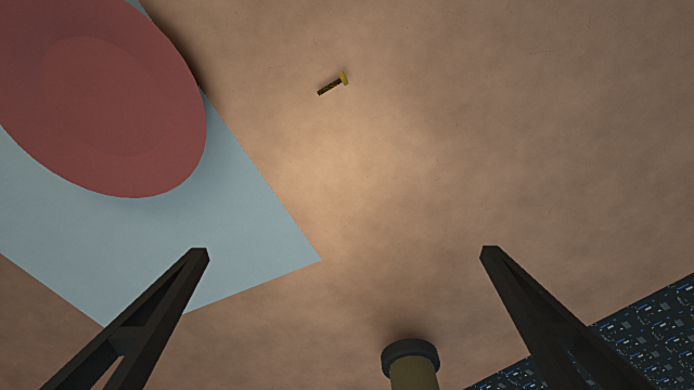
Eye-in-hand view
depth of the surface at (153,248) relative to the plate at (99,95), how much more
Answer in inches. Reply in plain English.
It's 3.7 inches farther away.
Estimate the camera's range to the surface at (33,86). Answer in inches. Reply in plain English.
About 10.5 inches from the camera.
Tell me the distance from the viewpoint to the surface at (184,207). Answer in inches. Reply in plain English.
Roughly 13.3 inches.
